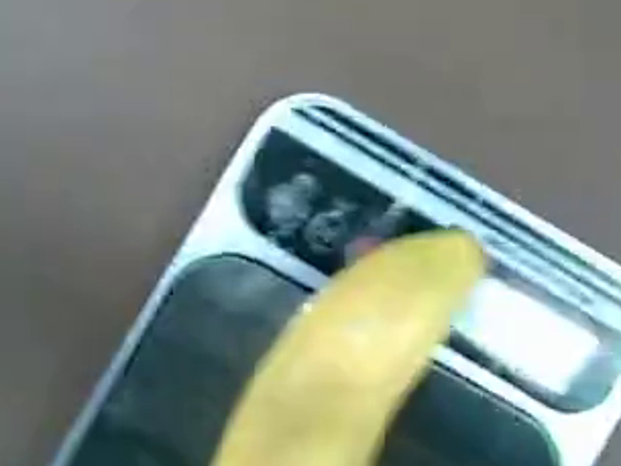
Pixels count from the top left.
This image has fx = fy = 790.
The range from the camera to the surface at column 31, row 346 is 10.5 inches.
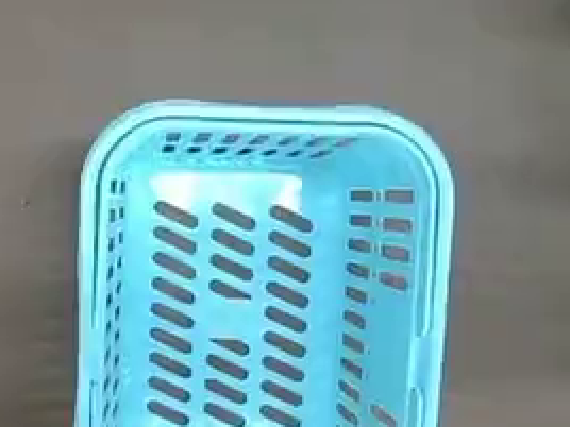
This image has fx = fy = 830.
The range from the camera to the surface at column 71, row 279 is 22.6 inches.
